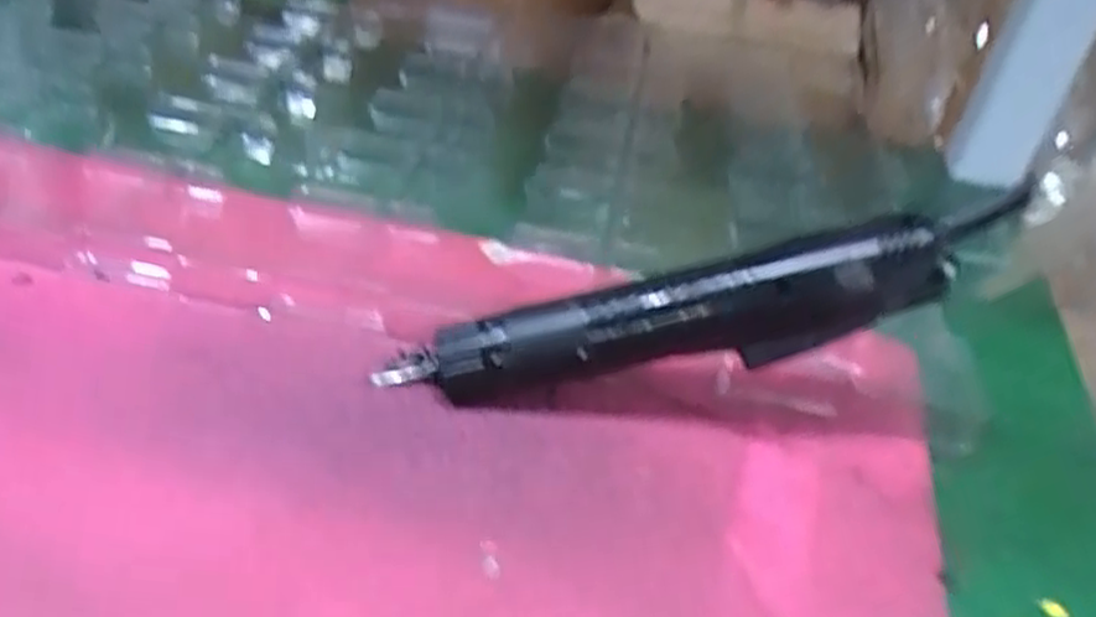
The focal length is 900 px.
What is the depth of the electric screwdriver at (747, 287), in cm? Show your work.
Edge pixels: (372, 375), (1022, 208)
Physical span across the line of sight ≈ 26.4 cm
Span in the image = √((1022 − 372)² + (375 − 208)²) = 671 px
Depth = focal length × physical span / span in the image = 900 × 26.4 / 671 = 35.4 cm
